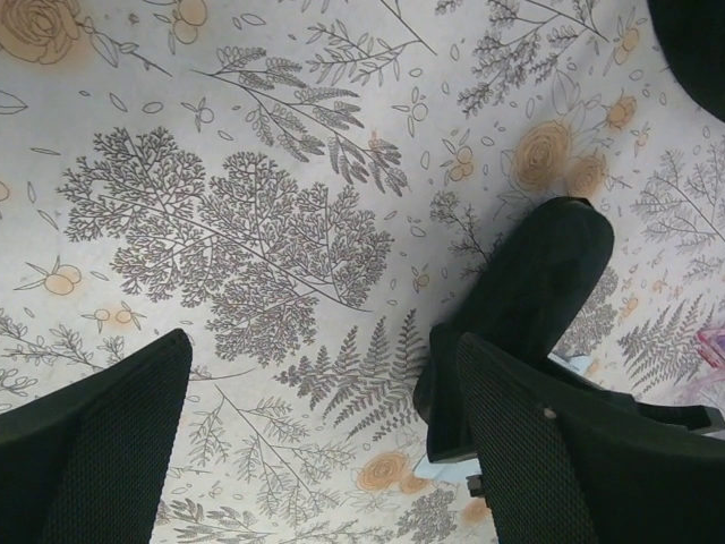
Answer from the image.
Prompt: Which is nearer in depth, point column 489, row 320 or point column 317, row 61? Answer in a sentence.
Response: From the camera's viewpoint, the closer of point column 489, row 320 and point column 317, row 61 is point column 317, row 61.

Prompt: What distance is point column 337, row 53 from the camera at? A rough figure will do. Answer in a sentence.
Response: Point column 337, row 53 has a depth from the camera of 8 inches.

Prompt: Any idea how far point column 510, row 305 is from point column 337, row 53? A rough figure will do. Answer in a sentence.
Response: The Euclidean distance from point column 510, row 305 to point column 337, row 53 measures 6 inches.

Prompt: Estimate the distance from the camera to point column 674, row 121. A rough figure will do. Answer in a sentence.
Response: From the lens, point column 674, row 121 is about 12 inches away.

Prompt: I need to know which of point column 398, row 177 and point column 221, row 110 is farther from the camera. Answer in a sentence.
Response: Of the two, point column 398, row 177 and point column 221, row 110, the farther is point column 398, row 177.

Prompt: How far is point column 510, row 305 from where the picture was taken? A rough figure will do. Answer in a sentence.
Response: The distance from the camera to point column 510, row 305 is 11 inches.

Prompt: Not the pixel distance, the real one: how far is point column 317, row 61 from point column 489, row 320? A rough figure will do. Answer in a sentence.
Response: As the crow flies, point column 317, row 61 to point column 489, row 320 is 6 inches.

